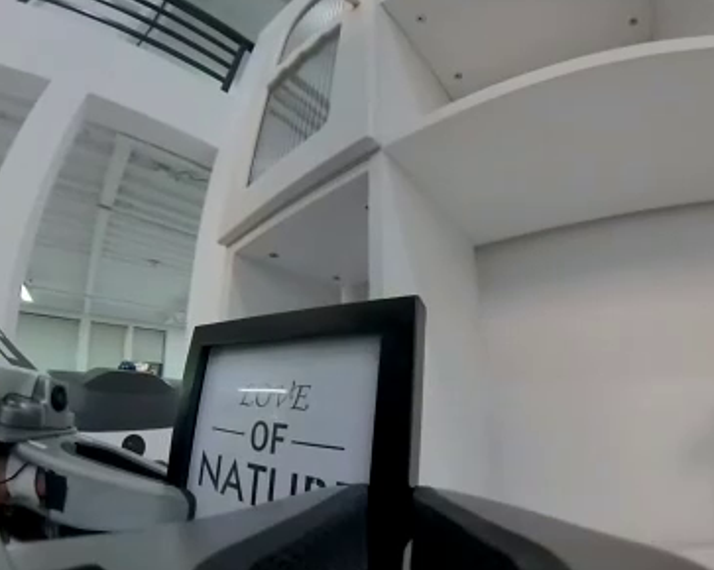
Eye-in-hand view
Between the point at <329, 492> and the point at <532, 368>, the one closer to the camera is the point at <329, 492>.
The actual distance between the point at <565, 179> and the point at <655, 429> is close to 31.1 centimeters.
From the viewpoint of this photo, the point at <368, 437> is 10.7 centimeters away.
